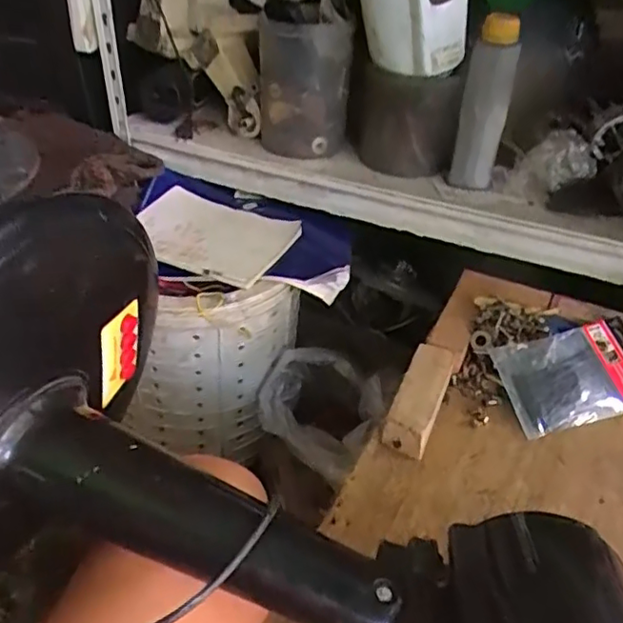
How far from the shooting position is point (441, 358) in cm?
60.5

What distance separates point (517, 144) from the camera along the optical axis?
83.2cm

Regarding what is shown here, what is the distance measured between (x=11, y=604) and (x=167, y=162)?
626mm

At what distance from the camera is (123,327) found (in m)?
0.488

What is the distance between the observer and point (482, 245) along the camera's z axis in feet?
2.548

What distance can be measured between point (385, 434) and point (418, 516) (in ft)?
0.256

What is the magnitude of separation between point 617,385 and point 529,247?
209mm

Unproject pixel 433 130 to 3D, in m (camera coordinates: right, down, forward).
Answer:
(0.165, -0.243, 0.807)

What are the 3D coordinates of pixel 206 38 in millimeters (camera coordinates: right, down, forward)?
(-154, -400, 875)

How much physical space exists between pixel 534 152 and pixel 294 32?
1.106ft

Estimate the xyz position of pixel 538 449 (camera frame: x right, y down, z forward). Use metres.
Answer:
(0.214, 0.130, 0.563)

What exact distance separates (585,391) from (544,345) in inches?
2.35

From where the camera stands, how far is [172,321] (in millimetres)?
685

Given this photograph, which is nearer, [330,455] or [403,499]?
[403,499]

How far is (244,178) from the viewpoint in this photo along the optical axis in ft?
2.786

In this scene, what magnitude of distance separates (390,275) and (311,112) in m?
0.270

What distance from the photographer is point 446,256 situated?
0.834 metres

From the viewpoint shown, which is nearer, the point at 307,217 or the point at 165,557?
the point at 165,557

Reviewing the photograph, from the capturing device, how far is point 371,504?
512 mm

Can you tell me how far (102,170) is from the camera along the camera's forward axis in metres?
0.794

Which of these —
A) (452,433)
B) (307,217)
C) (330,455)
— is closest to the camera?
(452,433)

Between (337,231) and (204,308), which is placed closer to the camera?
(204,308)

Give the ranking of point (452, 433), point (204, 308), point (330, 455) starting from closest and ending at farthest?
point (452, 433)
point (204, 308)
point (330, 455)
